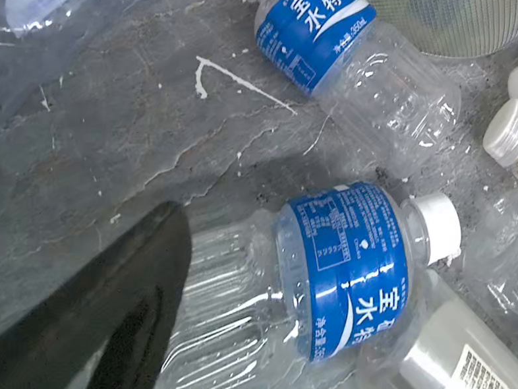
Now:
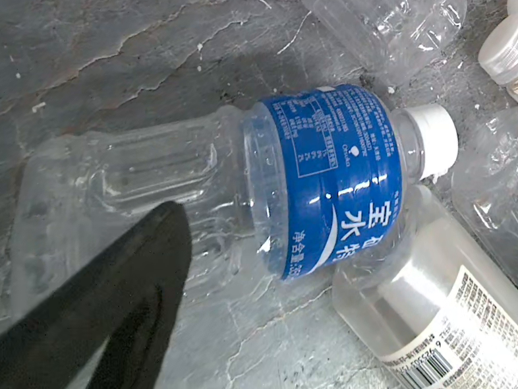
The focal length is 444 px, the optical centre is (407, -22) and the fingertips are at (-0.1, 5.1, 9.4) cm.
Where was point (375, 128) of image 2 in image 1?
[382, 222]
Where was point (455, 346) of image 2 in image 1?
out of view
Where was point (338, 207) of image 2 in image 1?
[352, 295]
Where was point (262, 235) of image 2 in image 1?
[291, 322]
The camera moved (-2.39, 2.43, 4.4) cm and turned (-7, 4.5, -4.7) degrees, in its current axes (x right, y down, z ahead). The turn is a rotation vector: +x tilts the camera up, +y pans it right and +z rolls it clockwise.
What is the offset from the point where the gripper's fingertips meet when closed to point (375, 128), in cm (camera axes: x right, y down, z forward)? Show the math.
Match in image 1: (382, 222)
Lens distortion: small
Corrected for the turn = (382, 222) rotated by (7, -4.5, 4.7) degrees = (332, 153)
Disparity in x = 332 - 375 = -43 px
Pixels from centre = 332 - 407 = -75 px
Depth = (focal length * move right - pixels from centre * move ahead) / disparity = (444 * (-2.39) - (-75) * 4.4) / (-43) = (-1061.16 - (-330)) / (-43) = -731.16 / (-43) = 17.0 cm
Right of the camera: about -1.2 cm
Down from the camera: about 5.4 cm
From the fingertips = (right, down, depth) - fingertips = (-1.2, 5.4, 17.0) - (-0.1, 5.1, 9.4) = (-1.1, 0.3, 7.6) cm
Would the fingertips close on that exact spot? no
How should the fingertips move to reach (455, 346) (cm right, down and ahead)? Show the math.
Match in image 1: out of view, so can't triangulate
Estimated depth: about 17.0 cm
Right of the camera: about 1.9 cm
Down from the camera: about 13.2 cm
From the fingertips = (right, down, depth) - fingertips = (1.9, 13.2, 17.0) - (-0.1, 5.1, 9.4) = (2.0, 8.1, 7.6) cm
Would the fingertips close on that exact spot? no
